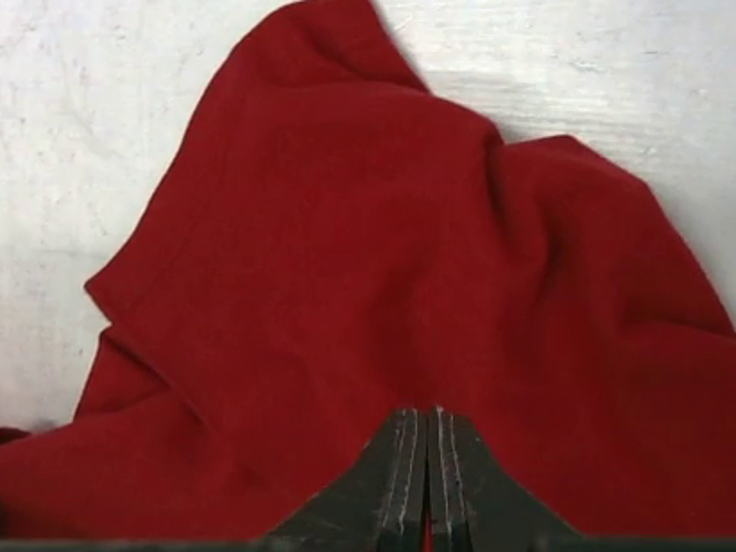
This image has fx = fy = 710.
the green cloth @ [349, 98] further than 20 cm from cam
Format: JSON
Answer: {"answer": null}
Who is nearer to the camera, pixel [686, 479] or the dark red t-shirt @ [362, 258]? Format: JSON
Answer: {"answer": "pixel [686, 479]"}
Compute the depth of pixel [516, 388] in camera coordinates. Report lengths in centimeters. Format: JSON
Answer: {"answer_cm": 23.9}
